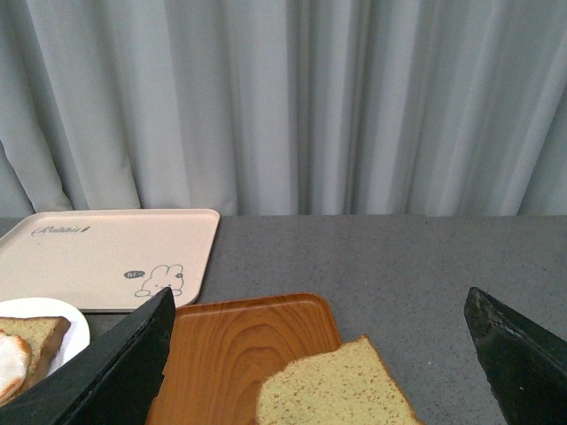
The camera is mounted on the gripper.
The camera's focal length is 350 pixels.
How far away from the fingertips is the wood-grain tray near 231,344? 37 centimeters.
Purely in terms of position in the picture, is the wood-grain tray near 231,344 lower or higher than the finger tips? Lower.
